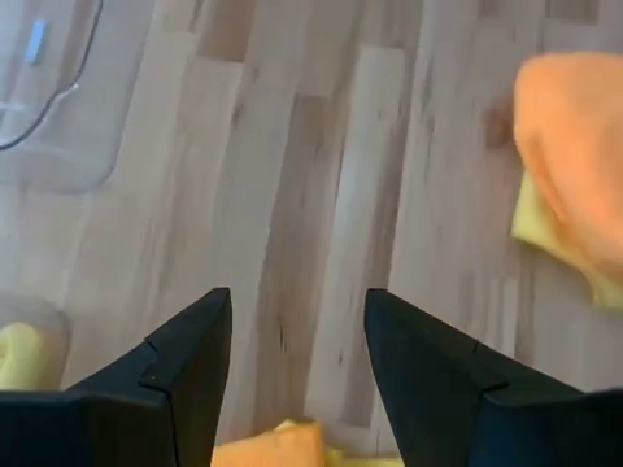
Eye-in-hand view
[request] Gripper stays still; the orange towel at 595,101 moves. Left or right in the image to align?
[reply] left
[request] If the camera-carrying gripper advances 45 cm, do the fingertips travel past the point even with the orange towel at 595,101? True or false?
[reply] true
